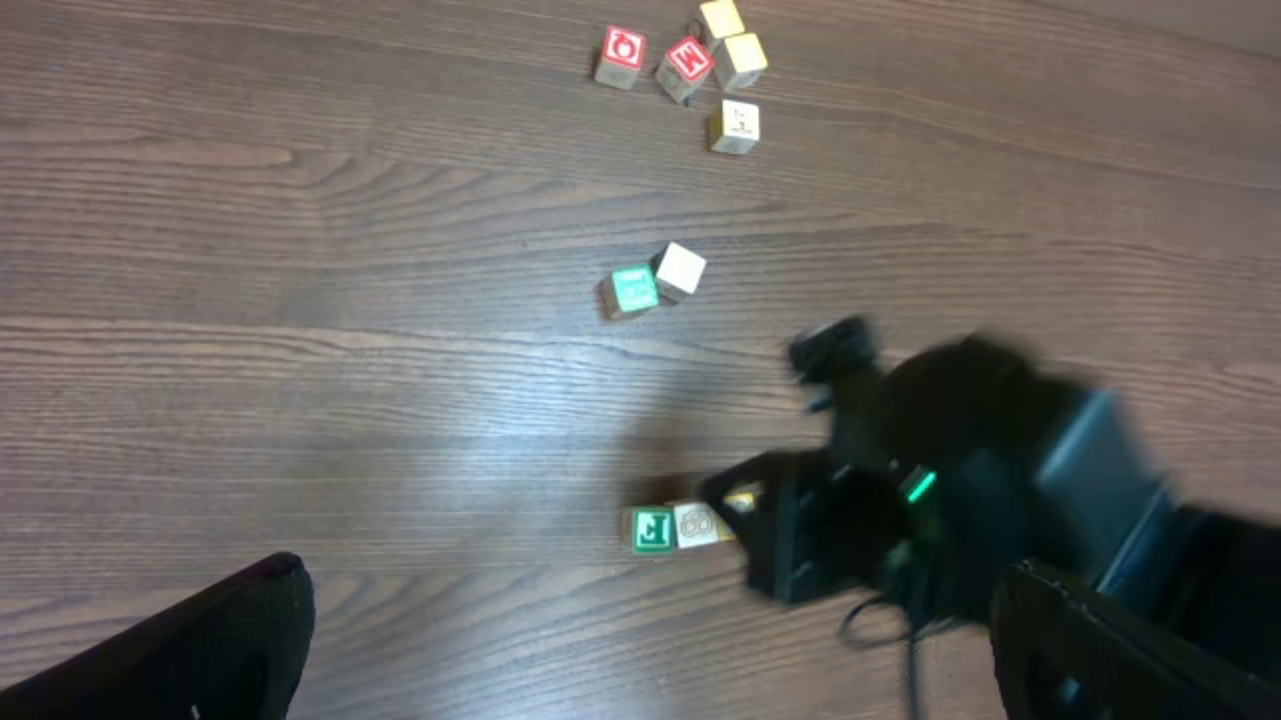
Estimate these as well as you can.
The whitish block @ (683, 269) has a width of 3.7 centimeters.
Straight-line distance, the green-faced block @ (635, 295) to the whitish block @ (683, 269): 4.3 centimeters.
